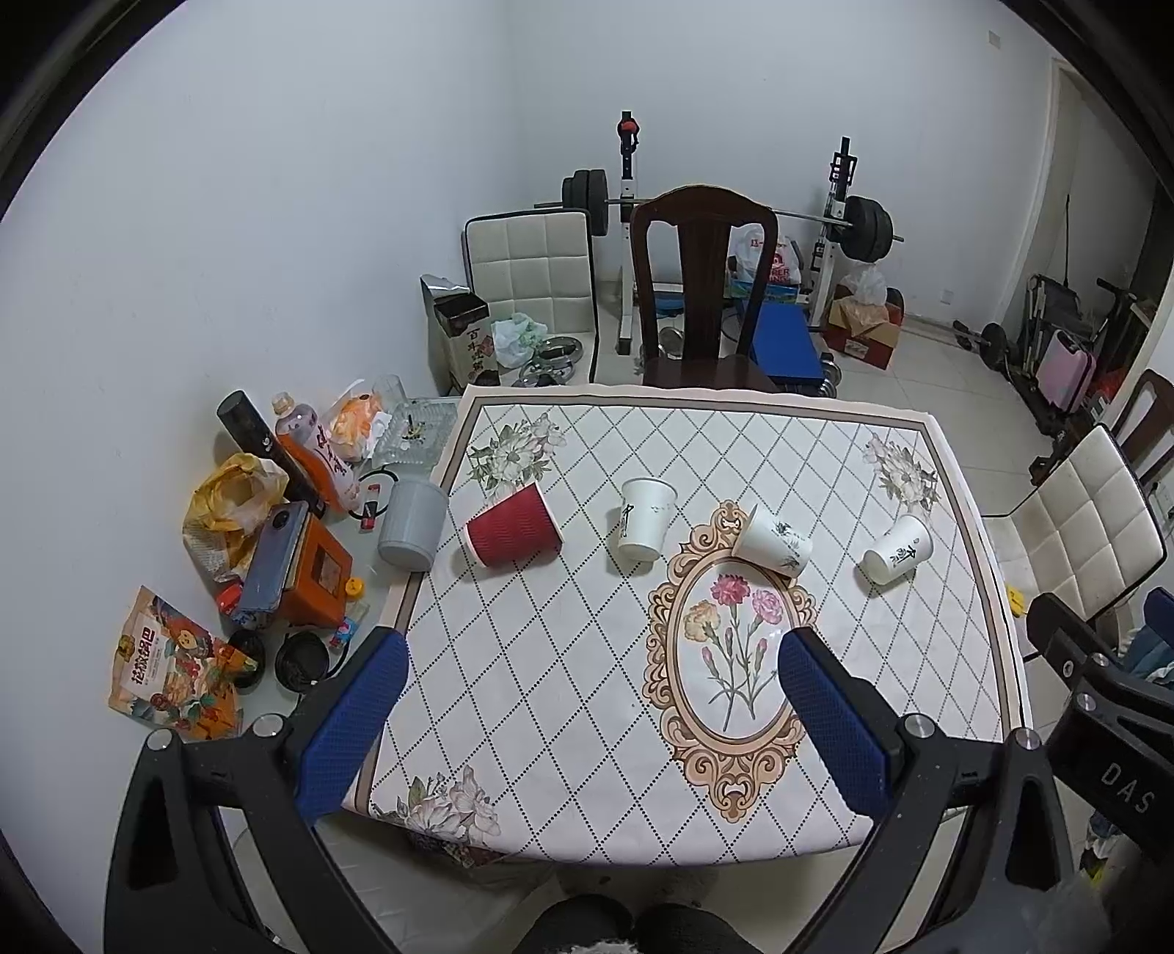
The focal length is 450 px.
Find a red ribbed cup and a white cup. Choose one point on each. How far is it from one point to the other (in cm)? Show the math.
Red ribbed cup: pixel (513, 525), depth ≈ 54.0 cm
White cup: pixel (642, 517), depth ≈ 54.7 cm
Gap across the image ≈ 15.7 cm
Depth gap = 54.7 − 54.0 = 0.7 cm
Distance = √(gap across the image² + depth gap²) = √(15.7² + 0.7²) = 15.7 cm
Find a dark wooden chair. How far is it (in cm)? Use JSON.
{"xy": [700, 287], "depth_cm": 118.2}
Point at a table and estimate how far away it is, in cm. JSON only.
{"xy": [557, 690], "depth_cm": 48.2}
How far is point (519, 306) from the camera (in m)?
1.401
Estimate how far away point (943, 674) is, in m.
0.428
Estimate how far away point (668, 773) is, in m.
0.414
